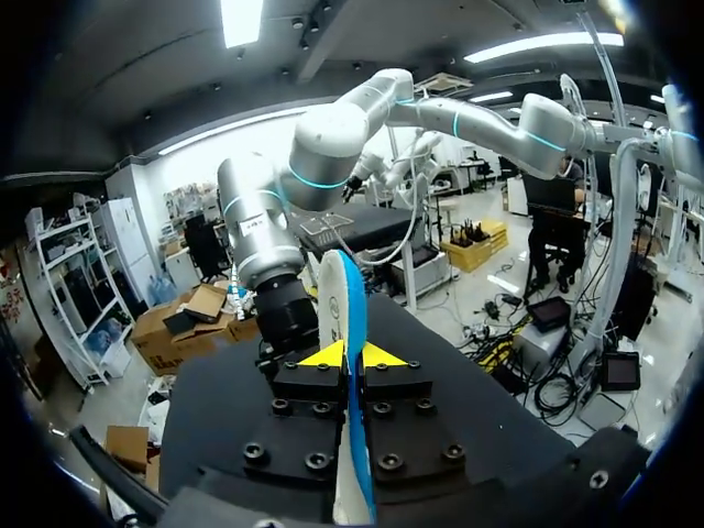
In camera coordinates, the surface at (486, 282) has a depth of 187 cm.
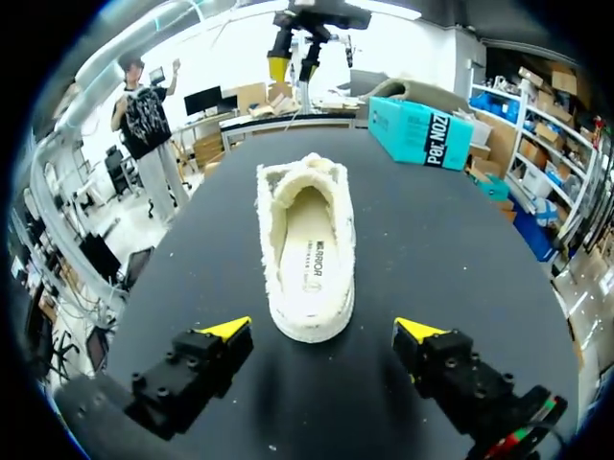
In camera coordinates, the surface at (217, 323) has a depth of 17 cm.
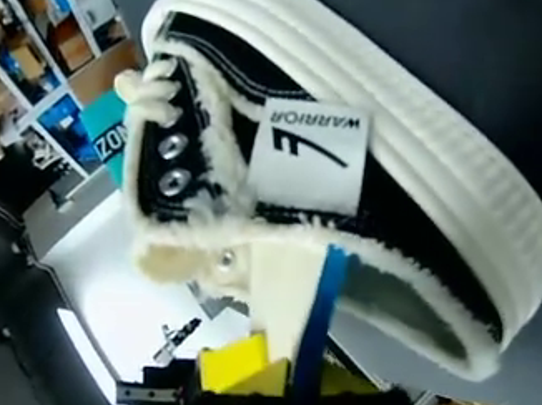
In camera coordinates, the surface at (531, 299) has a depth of 9 cm.
